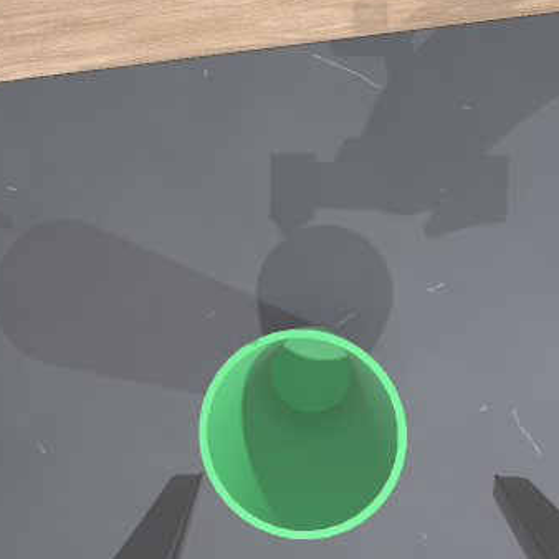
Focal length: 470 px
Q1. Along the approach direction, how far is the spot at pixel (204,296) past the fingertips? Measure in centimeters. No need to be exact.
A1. About 18 centimeters.

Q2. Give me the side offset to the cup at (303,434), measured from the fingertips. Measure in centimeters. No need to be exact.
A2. 1 centimeter left.

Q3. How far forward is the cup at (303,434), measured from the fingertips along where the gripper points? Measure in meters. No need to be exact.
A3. About 0.13 meters.

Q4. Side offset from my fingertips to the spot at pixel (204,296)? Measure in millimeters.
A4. 71 millimeters left.

